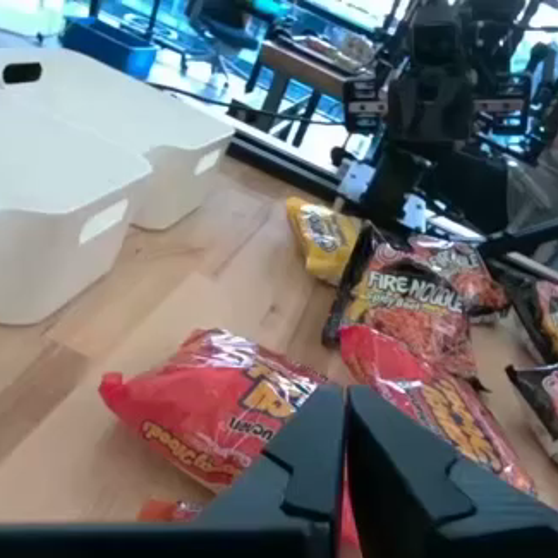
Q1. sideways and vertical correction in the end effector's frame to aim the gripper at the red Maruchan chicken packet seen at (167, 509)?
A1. In the gripper's frame, pointing the fingers straight at the red Maruchan chicken packet seen at (167, 509) calls for a shift of 6.8 centimetres left and 11.6 centimetres down.

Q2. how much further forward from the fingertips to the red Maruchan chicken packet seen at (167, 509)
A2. It's 11.3 centimetres.

